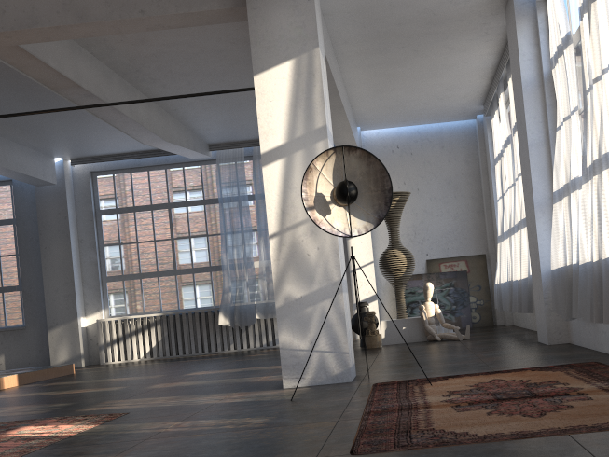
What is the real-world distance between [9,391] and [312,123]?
596 centimetres

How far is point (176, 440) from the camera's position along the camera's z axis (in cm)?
460

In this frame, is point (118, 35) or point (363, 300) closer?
point (118, 35)

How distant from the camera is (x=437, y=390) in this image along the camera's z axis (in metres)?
5.56

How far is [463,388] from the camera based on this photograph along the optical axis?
217 inches

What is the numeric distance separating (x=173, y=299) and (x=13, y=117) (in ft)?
15.5

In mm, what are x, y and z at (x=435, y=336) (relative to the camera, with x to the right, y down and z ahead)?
(1899, 1568, 11864)

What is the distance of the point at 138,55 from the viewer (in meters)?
10.6

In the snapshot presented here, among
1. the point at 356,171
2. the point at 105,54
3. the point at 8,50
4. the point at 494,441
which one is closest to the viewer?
the point at 494,441

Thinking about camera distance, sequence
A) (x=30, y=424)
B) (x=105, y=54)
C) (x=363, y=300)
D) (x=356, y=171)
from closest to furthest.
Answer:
(x=30, y=424) < (x=356, y=171) < (x=105, y=54) < (x=363, y=300)

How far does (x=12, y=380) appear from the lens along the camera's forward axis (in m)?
11.7

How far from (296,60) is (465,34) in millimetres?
4124

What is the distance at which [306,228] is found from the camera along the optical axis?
7.12 m

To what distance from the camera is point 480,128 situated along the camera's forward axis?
50.9 ft

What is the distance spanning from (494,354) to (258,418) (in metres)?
3.77

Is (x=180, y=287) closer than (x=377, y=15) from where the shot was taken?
No

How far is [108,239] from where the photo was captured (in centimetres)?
1659

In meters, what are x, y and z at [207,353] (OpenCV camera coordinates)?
(-1.83, 2.38, 15.83)

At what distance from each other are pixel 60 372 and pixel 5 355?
13.3 ft

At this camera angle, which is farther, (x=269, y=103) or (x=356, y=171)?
(x=269, y=103)

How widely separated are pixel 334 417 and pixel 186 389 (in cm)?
350

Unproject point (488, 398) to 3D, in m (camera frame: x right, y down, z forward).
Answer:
(1.10, 1.02, 4.83)

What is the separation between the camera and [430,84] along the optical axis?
1296 centimetres
